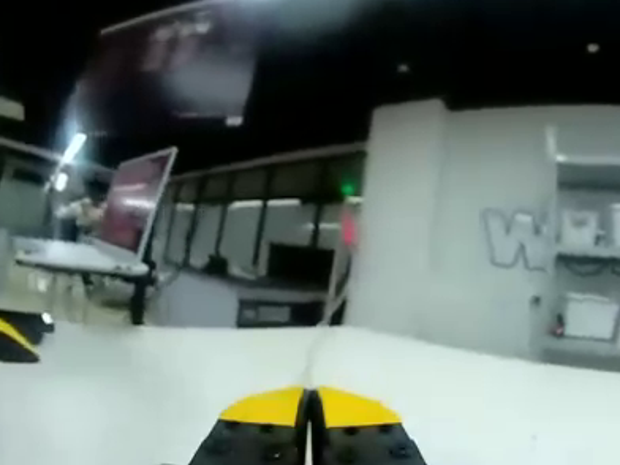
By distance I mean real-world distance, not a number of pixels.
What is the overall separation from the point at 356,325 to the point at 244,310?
1.09 metres

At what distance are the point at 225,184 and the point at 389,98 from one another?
104.94 inches

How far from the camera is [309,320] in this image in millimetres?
2740

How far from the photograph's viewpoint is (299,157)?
4.13 meters

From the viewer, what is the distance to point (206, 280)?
2.35m

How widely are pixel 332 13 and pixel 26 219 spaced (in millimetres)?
4547

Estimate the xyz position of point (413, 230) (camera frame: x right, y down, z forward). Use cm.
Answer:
(88.0, -2.0, 275.2)

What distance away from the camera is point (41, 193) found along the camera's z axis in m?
3.62

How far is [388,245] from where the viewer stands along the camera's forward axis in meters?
2.85

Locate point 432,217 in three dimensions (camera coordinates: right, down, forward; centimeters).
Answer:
(102.8, -12.6, 267.9)

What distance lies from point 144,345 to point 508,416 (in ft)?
2.05

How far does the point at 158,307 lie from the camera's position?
8.479 ft

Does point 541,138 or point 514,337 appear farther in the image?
point 541,138

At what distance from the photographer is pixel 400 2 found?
76.24 inches

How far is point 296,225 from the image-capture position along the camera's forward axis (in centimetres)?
401.7

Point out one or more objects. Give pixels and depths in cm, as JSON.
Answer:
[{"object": "laptop", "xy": [128, 196], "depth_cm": 69.2}]

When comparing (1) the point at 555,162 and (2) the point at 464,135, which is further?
(2) the point at 464,135

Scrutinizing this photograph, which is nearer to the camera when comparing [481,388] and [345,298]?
[481,388]
